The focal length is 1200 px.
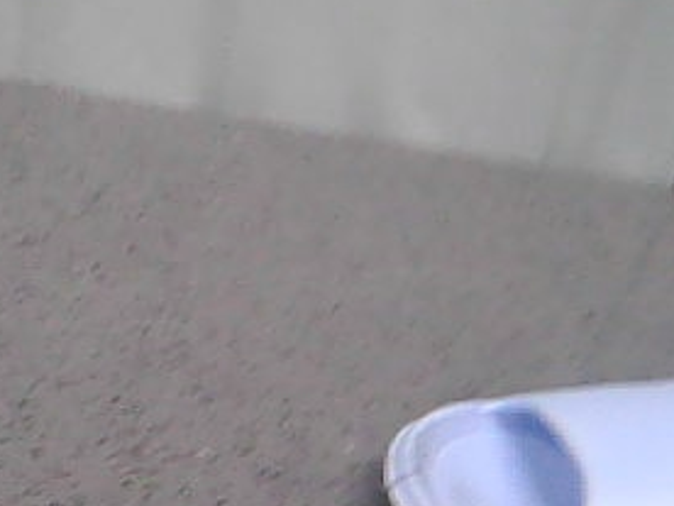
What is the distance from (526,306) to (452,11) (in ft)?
0.561

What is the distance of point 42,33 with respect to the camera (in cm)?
59.5

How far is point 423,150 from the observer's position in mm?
646

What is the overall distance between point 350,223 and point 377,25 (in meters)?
0.120

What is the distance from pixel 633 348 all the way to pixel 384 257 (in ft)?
0.355

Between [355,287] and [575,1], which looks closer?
[355,287]

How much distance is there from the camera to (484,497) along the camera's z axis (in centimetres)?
37.4

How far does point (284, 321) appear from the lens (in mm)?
469

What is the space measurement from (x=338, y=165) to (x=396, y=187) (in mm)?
32

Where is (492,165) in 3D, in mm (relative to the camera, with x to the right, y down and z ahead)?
(80, -46, 649)

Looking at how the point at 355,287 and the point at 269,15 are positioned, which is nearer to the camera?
the point at 355,287

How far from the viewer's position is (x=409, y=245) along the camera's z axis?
54.9 centimetres

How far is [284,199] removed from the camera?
56.1cm

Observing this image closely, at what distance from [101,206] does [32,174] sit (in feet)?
0.125

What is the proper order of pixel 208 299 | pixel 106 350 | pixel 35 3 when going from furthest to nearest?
pixel 35 3 > pixel 208 299 > pixel 106 350

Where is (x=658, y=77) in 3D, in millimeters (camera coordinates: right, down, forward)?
(160, -88, 643)

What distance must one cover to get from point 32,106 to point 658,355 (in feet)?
1.016

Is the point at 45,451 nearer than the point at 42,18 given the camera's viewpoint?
Yes

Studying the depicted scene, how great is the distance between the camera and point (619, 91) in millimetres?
645

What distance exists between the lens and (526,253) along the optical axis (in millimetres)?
568

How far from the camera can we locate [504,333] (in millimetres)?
500

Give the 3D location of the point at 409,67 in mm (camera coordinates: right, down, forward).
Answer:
(36, -94, 630)

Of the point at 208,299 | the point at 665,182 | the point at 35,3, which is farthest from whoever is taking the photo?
the point at 665,182
